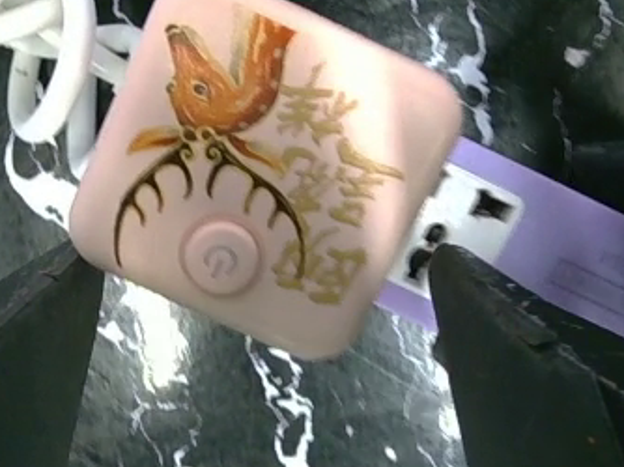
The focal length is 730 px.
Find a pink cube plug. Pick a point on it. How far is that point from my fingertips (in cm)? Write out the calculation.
Where the fingertips would meet: pixel (267, 268), depth ≈ 14.9 cm
Pink cube plug: pixel (256, 148), depth ≈ 12.3 cm
Ahead = object depth - fingertip depth = 12.3 - 14.9 = -2.6 cm
Right of the fingertips ≈ -0.2 cm
Down from the fingertips ≈ -2.3 cm
Total distance = √(ahead² + right² + down²) = √((-2.6)² + (-0.2)² + (-2.3)²) = 3.5 cm
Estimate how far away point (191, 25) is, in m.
0.121
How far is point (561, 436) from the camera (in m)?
0.085
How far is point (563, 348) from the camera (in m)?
0.091
